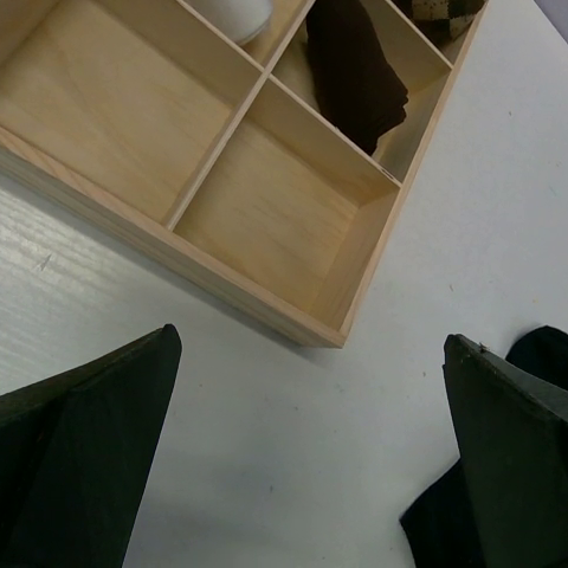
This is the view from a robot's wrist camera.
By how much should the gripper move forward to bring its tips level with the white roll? 20.3cm.
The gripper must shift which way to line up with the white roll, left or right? Left.
